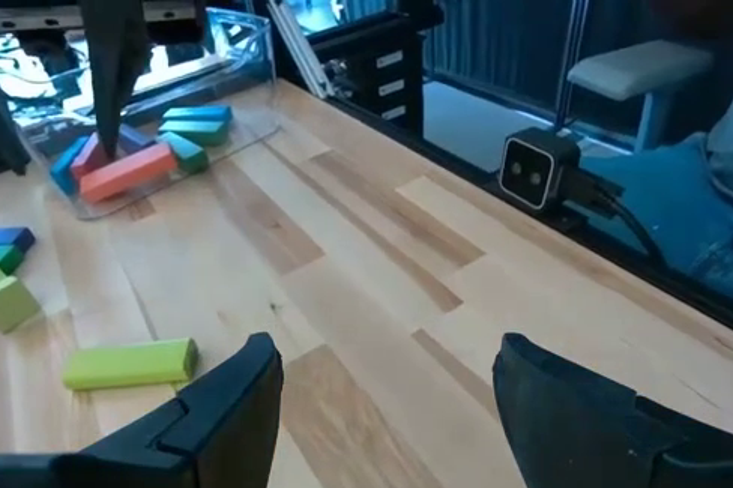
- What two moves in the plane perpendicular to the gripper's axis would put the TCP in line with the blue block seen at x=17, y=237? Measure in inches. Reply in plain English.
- To center the blue block seen at x=17, y=237 on the tool axis, the gripper moves 11.0in to the left and 2.0in down.
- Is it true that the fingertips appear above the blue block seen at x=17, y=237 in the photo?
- No.
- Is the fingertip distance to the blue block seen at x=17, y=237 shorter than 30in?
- Yes
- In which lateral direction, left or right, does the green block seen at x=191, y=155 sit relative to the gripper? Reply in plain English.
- The green block seen at x=191, y=155 is positioned to the gripper's left.
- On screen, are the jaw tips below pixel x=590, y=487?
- No.
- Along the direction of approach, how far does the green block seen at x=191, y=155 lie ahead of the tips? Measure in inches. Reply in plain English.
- The green block seen at x=191, y=155 lies ahead of the gripper tips, along the gripper axis, by 15.2in.
